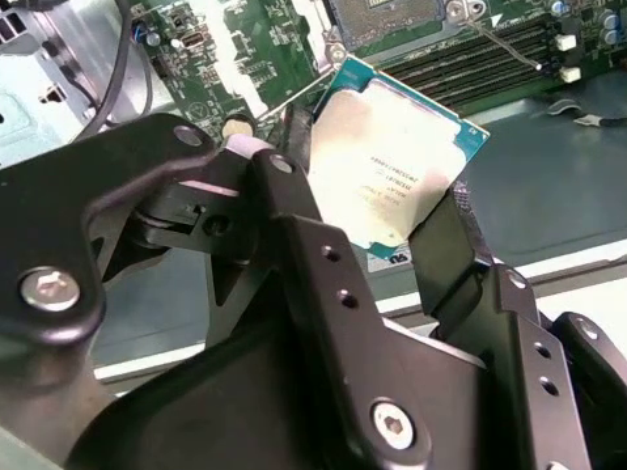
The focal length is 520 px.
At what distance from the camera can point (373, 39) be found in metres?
0.291

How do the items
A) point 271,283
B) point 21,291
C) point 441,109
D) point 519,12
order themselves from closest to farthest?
1. point 21,291
2. point 271,283
3. point 441,109
4. point 519,12

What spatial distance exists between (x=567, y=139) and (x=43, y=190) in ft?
0.872

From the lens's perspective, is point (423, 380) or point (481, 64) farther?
point (481, 64)

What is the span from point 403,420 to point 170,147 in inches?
2.50

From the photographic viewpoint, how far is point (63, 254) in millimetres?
70

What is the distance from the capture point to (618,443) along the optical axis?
0.092 m

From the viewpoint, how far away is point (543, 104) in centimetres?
30.4

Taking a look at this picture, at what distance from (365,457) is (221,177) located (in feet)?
0.218

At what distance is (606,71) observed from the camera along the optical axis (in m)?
0.297

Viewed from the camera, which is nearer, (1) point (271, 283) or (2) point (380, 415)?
(2) point (380, 415)

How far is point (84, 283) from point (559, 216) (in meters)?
0.214

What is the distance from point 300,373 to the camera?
7.2cm

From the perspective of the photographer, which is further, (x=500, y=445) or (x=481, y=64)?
(x=481, y=64)

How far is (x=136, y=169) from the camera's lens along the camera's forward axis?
8.9 cm

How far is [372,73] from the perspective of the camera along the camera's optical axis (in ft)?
0.459

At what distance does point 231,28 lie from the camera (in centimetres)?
29.5

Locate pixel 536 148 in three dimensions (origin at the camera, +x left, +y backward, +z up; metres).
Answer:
(-0.121, -0.275, 0.047)

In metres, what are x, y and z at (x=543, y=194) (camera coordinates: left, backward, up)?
(-0.111, -0.245, 0.020)

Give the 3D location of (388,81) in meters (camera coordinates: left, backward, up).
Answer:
(-0.020, -0.139, 0.042)

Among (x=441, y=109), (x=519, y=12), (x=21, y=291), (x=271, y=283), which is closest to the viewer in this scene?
(x=21, y=291)

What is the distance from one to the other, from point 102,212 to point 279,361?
3.6 cm

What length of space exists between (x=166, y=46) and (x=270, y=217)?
0.817 ft
